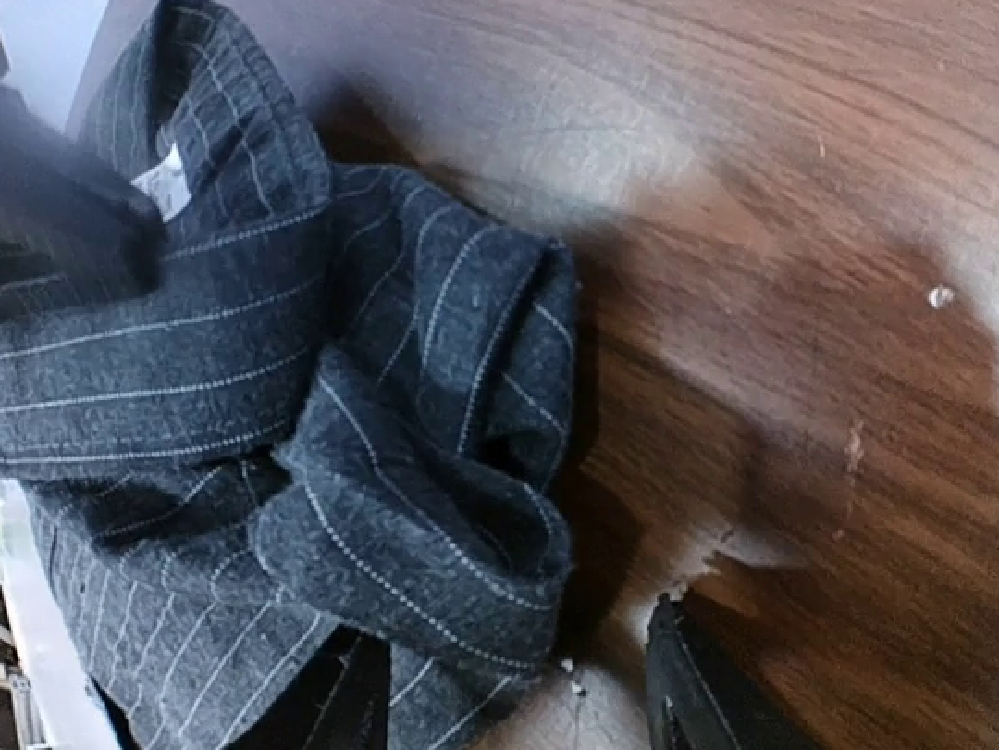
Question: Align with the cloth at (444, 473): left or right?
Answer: left

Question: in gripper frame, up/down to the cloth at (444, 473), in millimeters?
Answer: up by 29

